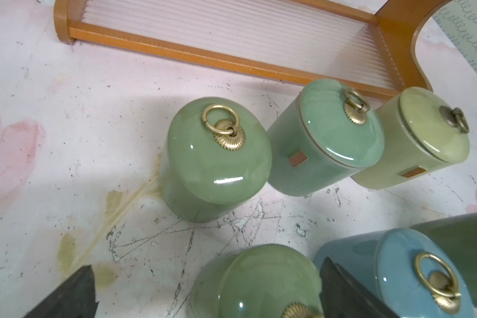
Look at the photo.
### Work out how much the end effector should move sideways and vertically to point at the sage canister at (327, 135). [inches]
Right by 3.5 inches, up by 0.6 inches

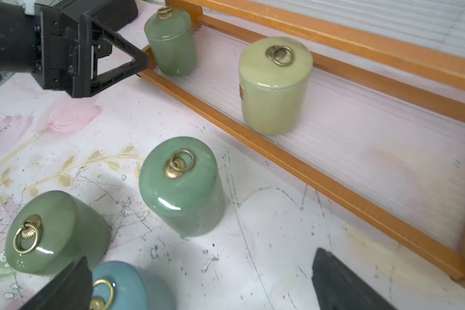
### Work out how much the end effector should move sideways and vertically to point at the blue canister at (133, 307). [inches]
Left by 2.0 inches, down by 3.9 inches

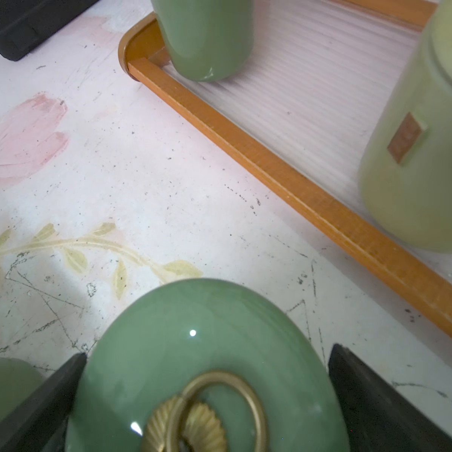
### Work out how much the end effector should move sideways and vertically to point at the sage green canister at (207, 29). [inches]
Left by 0.1 inches, up by 4.7 inches

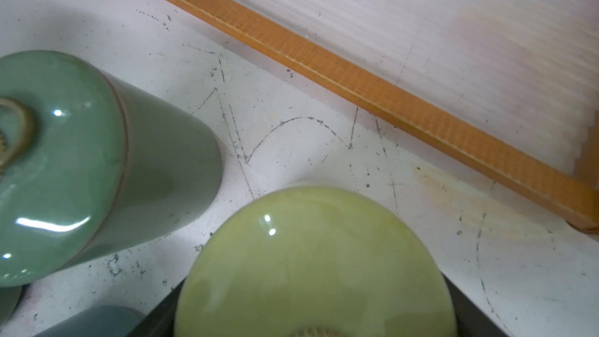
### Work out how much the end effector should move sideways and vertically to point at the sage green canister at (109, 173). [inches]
Left by 2.7 inches, up by 1.7 inches

